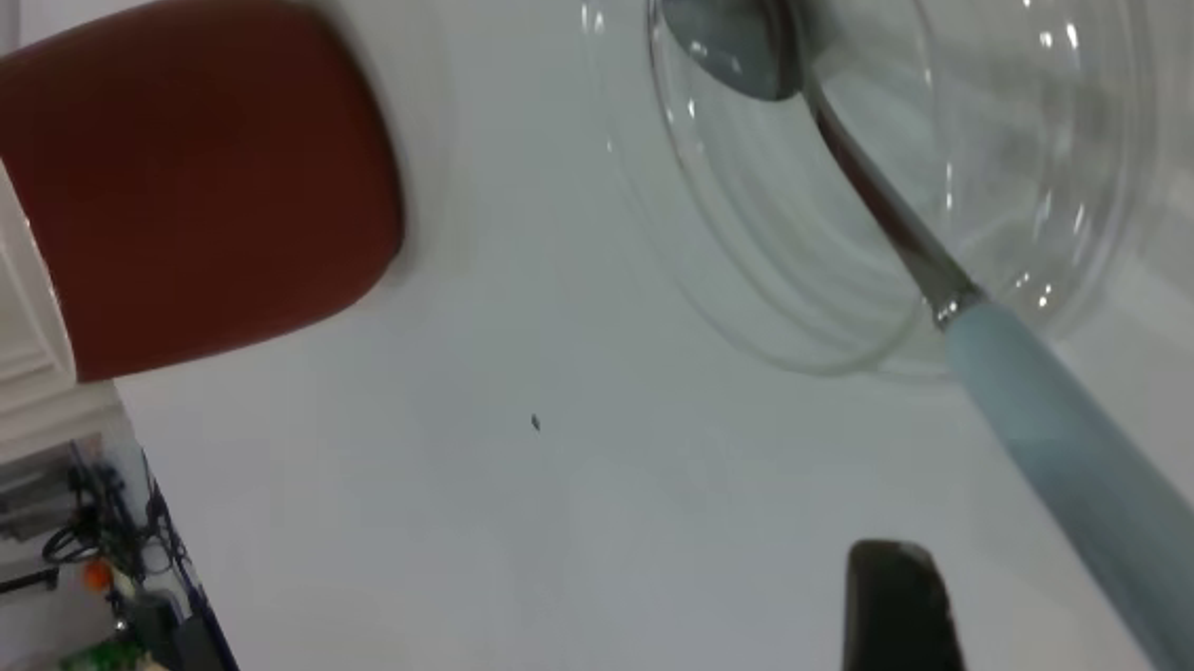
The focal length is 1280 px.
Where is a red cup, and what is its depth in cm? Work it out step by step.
Position in the image: (199, 159)
Edges: (139, 9), (240, 345)
Size in the image = sqrt((240 - 139)^2 + (345 - 9)^2) = 351 px
Real size ≈ 8.8 cm
Depth = focal length * real size / size in the image = 1280 * 8.8 / 351 = 32.1 cm
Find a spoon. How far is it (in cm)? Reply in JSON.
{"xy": [1112, 518], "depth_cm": 11.8}
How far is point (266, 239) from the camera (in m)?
0.316
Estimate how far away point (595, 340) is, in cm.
28.0
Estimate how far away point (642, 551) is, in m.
0.297
